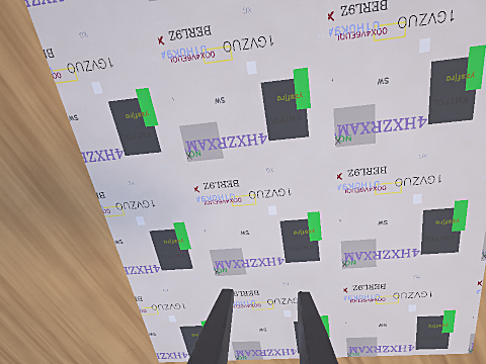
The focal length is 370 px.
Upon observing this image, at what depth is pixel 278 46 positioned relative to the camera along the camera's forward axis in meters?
0.166

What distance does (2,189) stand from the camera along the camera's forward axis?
219 mm

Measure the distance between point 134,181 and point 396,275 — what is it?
0.516ft

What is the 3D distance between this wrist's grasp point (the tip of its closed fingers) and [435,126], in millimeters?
111

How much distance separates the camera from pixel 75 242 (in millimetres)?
230

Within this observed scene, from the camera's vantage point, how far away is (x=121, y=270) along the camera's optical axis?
23.6 centimetres

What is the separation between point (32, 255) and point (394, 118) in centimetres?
22.5

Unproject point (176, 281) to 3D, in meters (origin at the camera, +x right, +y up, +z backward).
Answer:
(-0.041, -0.062, -0.234)

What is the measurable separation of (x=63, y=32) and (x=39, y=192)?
0.299 feet

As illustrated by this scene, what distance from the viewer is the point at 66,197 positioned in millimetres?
216

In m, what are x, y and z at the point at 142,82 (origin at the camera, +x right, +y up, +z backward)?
(-0.048, 0.047, -0.181)

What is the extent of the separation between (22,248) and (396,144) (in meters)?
0.225

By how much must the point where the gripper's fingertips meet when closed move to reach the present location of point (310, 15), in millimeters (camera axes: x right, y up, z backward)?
(19, 120, 2)

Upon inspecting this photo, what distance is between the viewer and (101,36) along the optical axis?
174mm

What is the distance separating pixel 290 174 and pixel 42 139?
131 millimetres

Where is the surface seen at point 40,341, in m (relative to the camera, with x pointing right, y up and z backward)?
(-0.143, -0.114, -0.275)

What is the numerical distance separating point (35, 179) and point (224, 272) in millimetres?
118

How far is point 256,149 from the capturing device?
18.9 cm

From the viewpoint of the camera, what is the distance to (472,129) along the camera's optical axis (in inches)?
6.71

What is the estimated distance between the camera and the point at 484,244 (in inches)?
7.72
